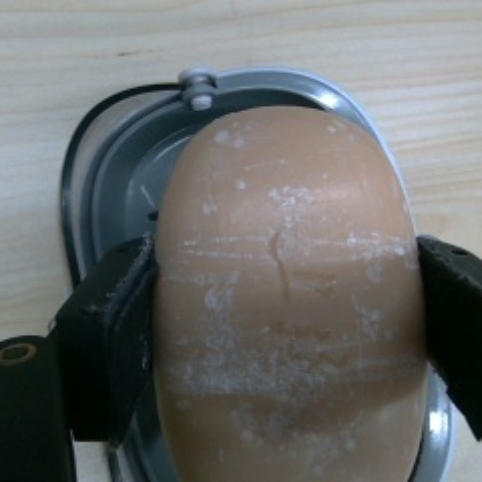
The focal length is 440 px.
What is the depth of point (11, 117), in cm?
15.0
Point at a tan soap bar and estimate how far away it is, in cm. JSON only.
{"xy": [290, 306], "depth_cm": 7.4}
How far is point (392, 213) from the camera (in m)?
0.081
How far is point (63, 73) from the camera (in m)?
0.155
